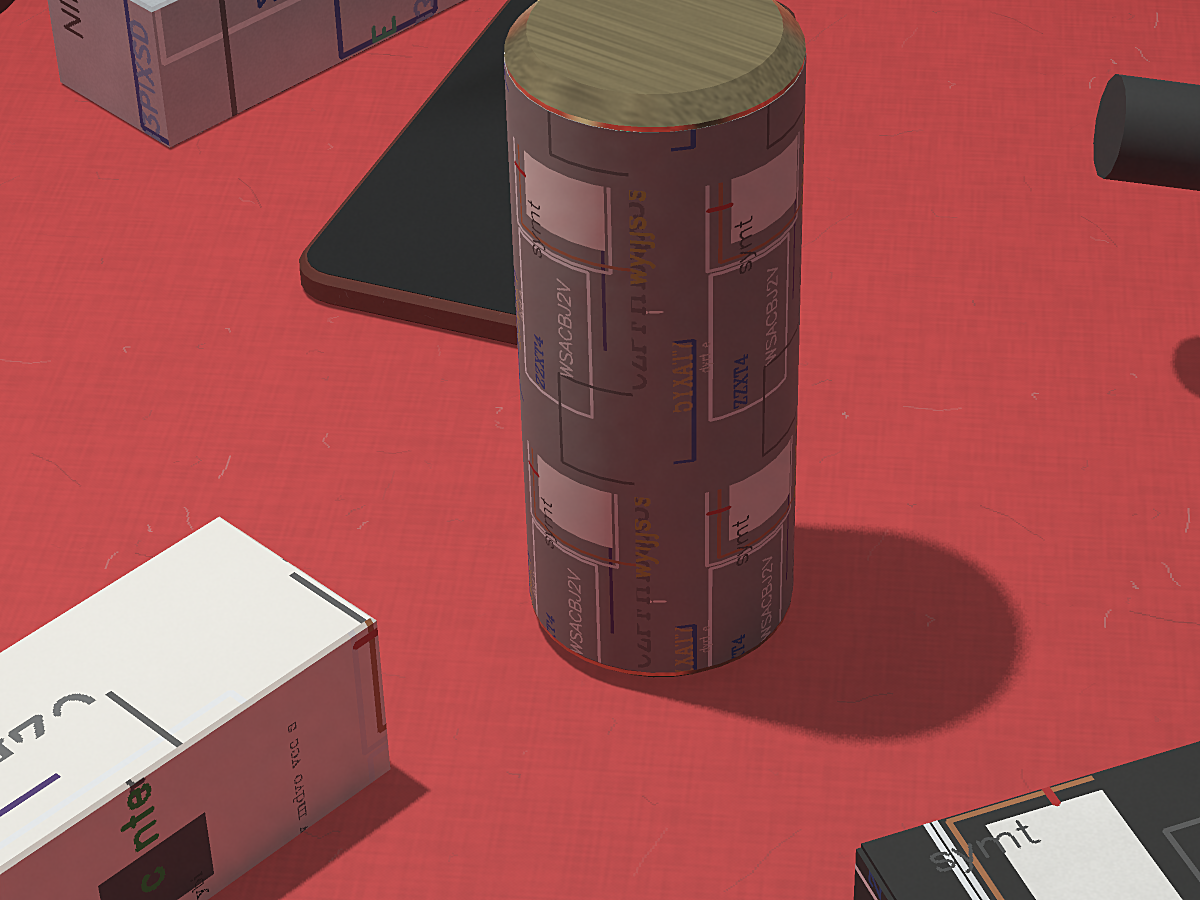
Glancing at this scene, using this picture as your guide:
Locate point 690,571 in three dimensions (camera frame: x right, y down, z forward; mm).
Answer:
(17, 23, 565)

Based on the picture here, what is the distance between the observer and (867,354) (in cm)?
66.8

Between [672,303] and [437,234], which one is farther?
[437,234]

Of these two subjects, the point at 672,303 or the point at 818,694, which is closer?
the point at 672,303

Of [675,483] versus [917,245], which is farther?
[917,245]

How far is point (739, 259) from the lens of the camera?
52.4cm

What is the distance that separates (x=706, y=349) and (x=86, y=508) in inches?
6.46

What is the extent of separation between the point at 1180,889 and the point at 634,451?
12.5 centimetres

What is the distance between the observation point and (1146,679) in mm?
583

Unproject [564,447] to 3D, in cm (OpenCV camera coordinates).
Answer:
(-0.7, 0.0, 55.4)

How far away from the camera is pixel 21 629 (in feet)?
1.974

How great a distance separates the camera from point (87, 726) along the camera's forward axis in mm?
522

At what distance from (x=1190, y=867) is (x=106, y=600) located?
201mm

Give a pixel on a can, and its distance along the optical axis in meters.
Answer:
(658, 322), 0.528 meters

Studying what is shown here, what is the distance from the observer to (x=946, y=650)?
23.26 inches

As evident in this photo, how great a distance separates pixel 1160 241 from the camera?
70.0cm

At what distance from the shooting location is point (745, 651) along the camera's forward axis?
58.4 centimetres

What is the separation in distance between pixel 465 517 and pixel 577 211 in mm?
124
